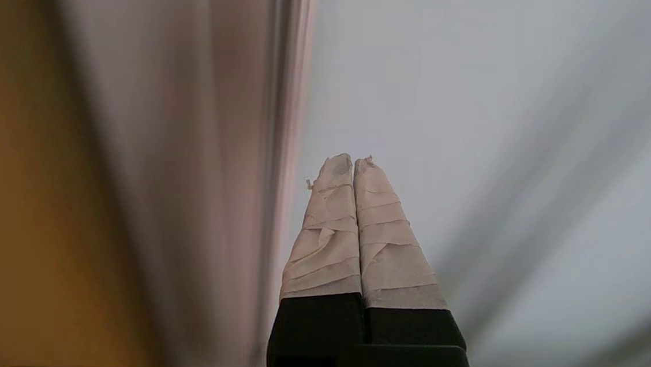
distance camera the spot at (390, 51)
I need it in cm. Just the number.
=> 35
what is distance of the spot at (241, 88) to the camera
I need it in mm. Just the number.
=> 326
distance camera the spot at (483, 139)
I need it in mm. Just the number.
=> 414
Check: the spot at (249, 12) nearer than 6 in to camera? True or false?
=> false
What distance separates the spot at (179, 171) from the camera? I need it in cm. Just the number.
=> 37
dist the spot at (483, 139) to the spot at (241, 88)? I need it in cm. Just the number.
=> 26
